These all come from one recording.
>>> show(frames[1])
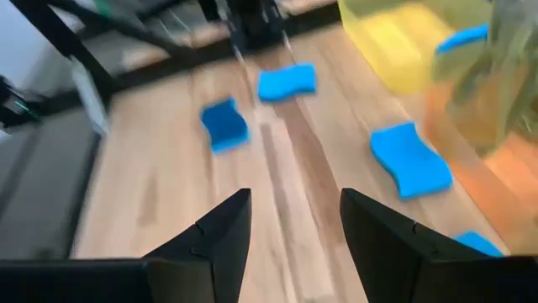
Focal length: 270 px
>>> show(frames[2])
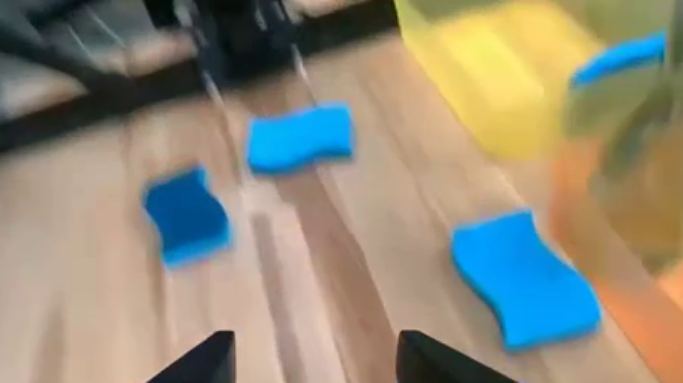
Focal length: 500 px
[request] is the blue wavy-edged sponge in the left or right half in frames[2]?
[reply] right
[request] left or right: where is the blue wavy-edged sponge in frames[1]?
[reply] right
